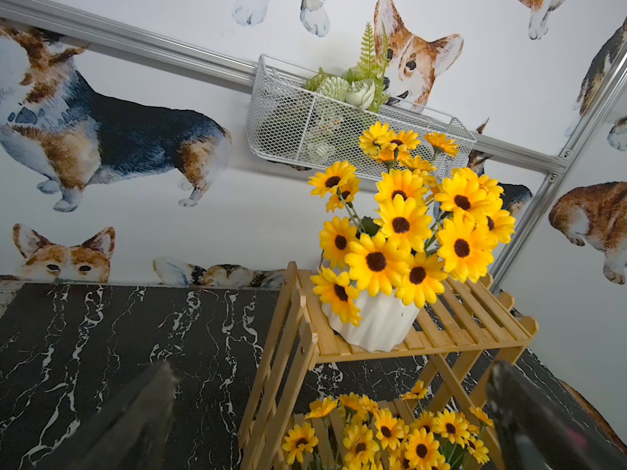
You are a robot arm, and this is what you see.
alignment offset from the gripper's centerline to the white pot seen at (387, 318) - Right 4.7 cm; down 11.7 cm.
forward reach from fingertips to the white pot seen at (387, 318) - 13.4 cm.
